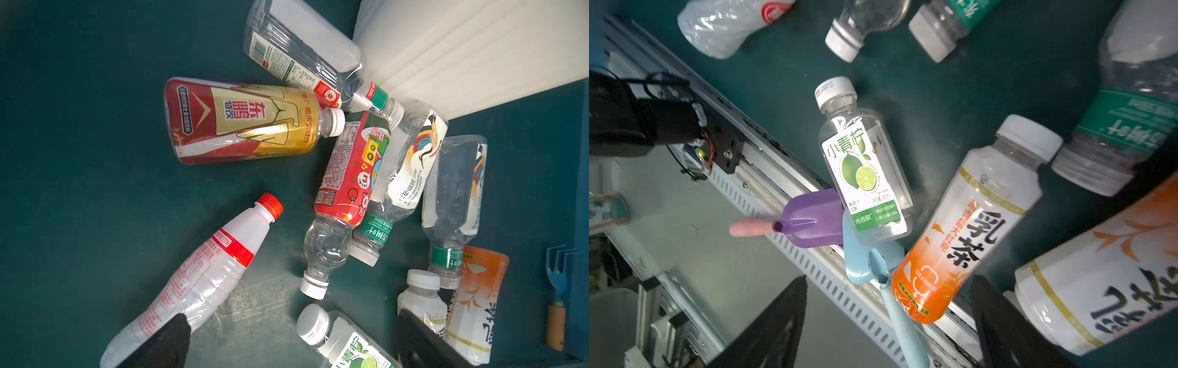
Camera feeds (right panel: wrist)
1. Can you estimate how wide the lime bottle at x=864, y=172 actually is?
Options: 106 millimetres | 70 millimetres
70 millimetres
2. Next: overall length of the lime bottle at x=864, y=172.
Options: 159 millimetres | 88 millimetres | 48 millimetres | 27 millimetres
159 millimetres
